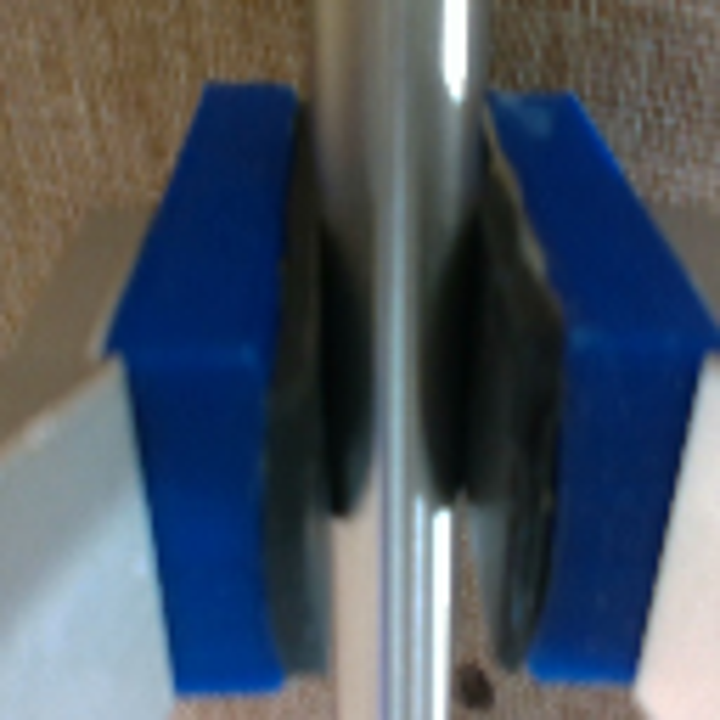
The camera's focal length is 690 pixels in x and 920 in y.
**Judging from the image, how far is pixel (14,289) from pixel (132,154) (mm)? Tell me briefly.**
My estimate is 62mm.

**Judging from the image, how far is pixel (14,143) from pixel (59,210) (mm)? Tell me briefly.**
My estimate is 21mm.

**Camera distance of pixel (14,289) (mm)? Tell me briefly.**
Close to 253mm.

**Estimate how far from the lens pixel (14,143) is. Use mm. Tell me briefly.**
Somewhere near 232mm.

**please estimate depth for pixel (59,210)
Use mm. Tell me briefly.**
I'd estimate 238mm.

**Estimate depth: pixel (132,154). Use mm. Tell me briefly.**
Approximately 232mm.

